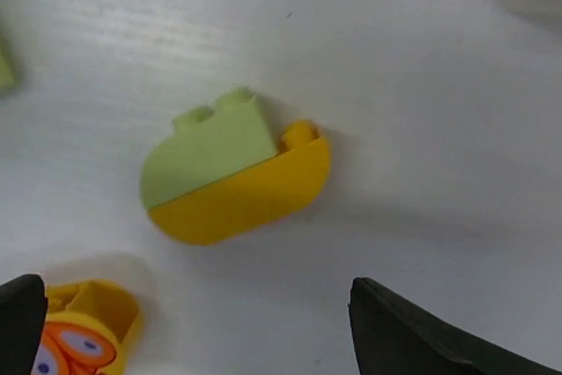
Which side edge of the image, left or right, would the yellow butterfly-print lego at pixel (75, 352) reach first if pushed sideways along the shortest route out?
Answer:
left
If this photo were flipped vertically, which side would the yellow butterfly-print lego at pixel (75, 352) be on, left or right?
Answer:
left
